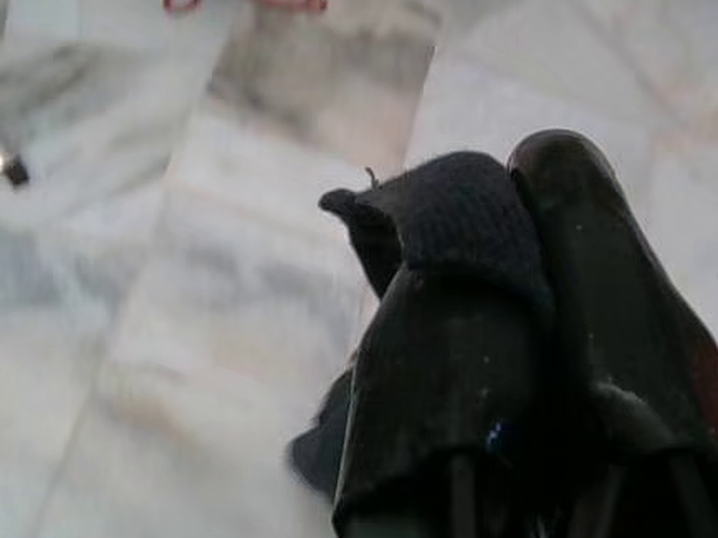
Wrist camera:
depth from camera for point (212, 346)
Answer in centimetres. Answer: 79.6 centimetres.
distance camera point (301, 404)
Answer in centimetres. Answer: I'd estimate 75.4 centimetres.
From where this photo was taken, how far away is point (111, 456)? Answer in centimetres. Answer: It's 75.5 centimetres away.
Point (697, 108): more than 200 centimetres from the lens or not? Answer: no
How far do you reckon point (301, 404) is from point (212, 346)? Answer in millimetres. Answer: roughly 128 millimetres
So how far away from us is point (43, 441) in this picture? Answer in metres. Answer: 0.772 metres from the camera.
